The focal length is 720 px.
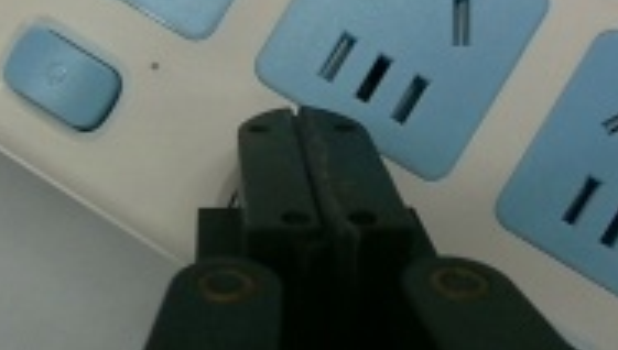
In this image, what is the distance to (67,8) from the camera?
110mm

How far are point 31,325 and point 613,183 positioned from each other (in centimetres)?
10.9

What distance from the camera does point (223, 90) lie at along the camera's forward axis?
11.1cm

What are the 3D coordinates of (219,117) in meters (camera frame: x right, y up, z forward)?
(-0.014, 0.009, 0.111)

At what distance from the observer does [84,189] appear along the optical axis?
0.366 feet

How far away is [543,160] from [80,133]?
7.1 cm

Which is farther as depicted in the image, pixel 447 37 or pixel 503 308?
pixel 447 37

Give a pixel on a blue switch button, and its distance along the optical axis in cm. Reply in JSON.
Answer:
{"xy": [64, 74], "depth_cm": 10.9}

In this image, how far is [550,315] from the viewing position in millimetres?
112

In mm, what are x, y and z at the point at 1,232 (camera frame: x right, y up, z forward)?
(-62, -12, 141)

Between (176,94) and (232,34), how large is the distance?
13 millimetres

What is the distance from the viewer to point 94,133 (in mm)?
111

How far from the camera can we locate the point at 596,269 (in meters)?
0.11

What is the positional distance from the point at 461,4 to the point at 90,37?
0.06m

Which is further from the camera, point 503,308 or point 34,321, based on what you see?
point 34,321

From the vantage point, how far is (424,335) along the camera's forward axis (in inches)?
2.65

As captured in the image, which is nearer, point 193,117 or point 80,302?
point 193,117

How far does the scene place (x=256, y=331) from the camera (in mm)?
65
